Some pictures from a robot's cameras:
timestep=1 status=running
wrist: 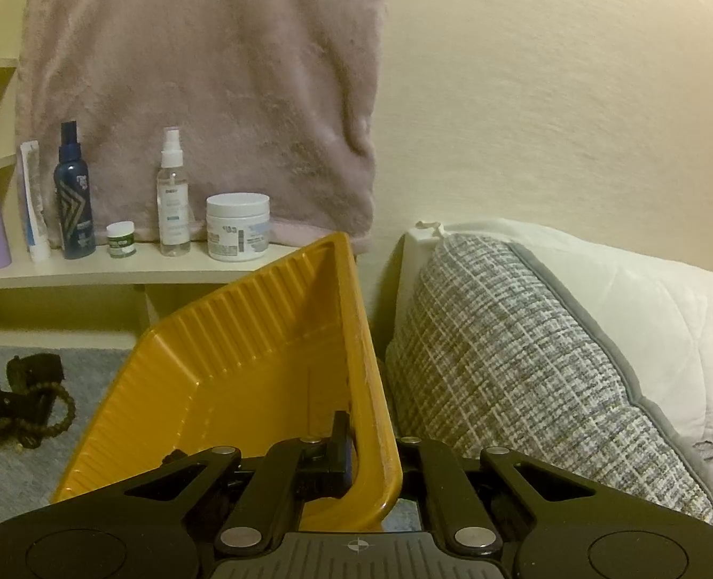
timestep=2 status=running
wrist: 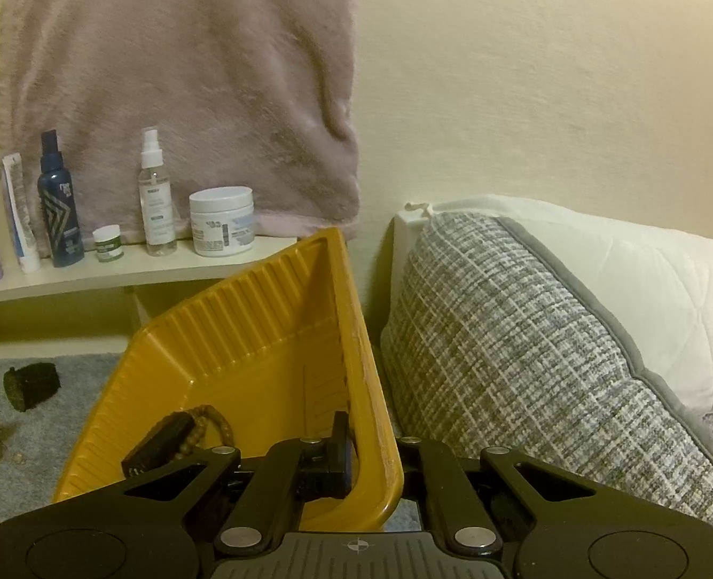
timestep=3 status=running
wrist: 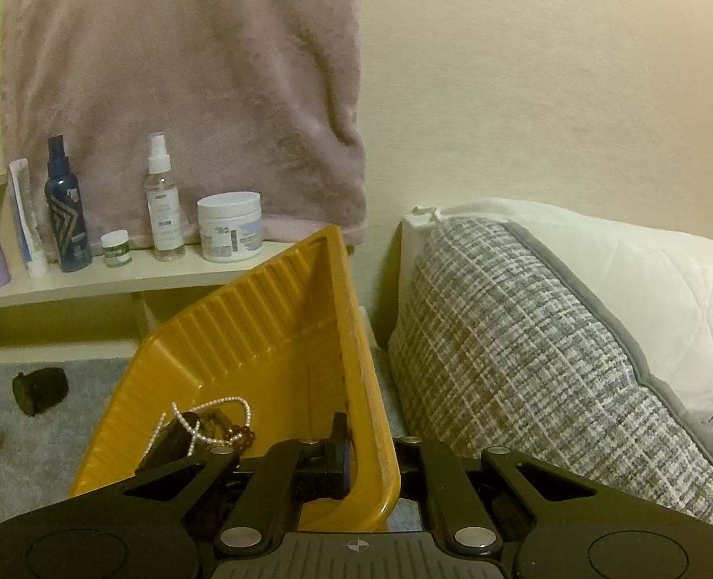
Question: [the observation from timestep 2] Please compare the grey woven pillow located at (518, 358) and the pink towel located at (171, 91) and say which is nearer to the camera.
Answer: the grey woven pillow

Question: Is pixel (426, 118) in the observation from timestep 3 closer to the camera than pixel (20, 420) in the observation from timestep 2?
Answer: no

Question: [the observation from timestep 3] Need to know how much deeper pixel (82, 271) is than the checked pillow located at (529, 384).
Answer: 15.3 cm

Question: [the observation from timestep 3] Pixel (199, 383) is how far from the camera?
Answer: 32.6 cm

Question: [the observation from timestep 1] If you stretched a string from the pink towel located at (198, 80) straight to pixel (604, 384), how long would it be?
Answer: 43.8 cm

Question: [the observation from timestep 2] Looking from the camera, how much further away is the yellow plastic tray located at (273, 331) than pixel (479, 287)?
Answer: 7.5 cm

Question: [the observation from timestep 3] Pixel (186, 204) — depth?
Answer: 39.2 cm

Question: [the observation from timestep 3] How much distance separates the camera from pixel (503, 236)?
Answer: 29.6 cm

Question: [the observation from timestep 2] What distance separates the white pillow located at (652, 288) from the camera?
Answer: 35.1 cm

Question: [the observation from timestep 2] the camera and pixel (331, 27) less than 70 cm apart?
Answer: yes

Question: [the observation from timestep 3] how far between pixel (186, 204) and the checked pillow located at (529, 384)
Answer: 36.4 cm

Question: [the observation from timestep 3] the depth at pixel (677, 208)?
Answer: 52.8 cm

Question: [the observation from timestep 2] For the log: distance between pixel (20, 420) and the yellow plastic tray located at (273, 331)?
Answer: 27.3 cm

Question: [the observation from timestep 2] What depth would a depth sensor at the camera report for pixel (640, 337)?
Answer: 34.4 cm

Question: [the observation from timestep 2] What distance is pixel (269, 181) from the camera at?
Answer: 40.2 cm

